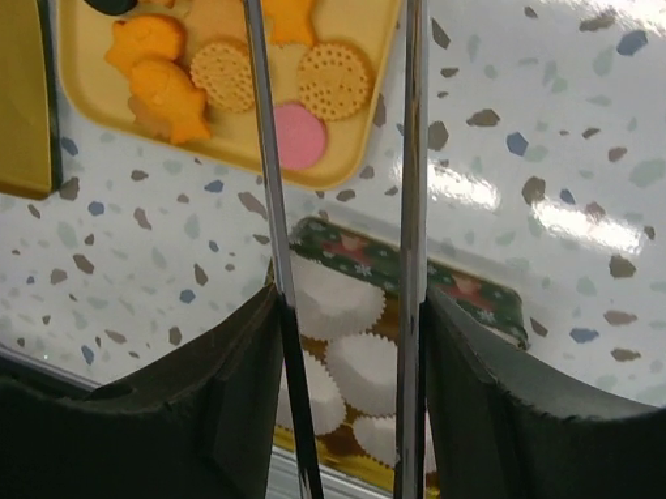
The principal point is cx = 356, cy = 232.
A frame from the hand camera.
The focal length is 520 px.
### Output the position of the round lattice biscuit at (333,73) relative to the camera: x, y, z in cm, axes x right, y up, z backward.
-1.4, 9.6, -31.1

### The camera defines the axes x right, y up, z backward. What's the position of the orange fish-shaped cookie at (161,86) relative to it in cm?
-12.2, 9.1, -31.9

